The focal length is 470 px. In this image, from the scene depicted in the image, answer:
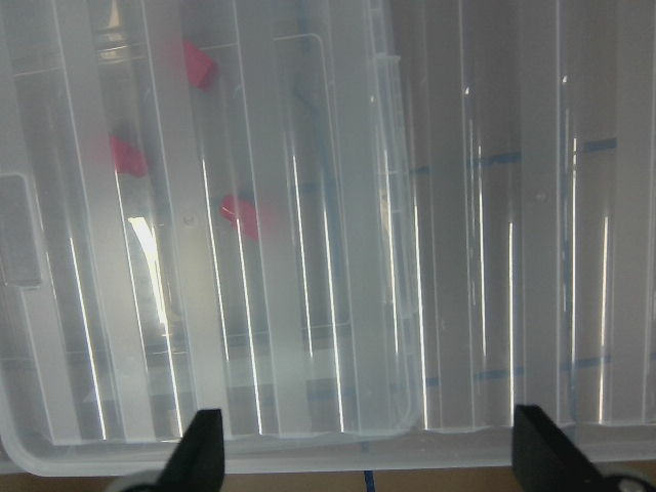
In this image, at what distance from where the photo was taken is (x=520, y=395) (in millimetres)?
308

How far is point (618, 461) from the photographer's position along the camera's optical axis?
30.5 centimetres

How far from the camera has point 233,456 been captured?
29.7 centimetres

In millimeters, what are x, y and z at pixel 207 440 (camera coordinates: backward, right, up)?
(-129, -34, -54)

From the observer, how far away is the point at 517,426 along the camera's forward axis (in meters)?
0.143

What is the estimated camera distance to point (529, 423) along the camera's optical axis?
0.132 m

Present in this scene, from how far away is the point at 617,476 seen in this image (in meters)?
0.106

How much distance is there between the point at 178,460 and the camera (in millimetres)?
114

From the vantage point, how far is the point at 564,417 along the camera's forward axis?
1.016ft

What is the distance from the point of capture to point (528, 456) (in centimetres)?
13.4
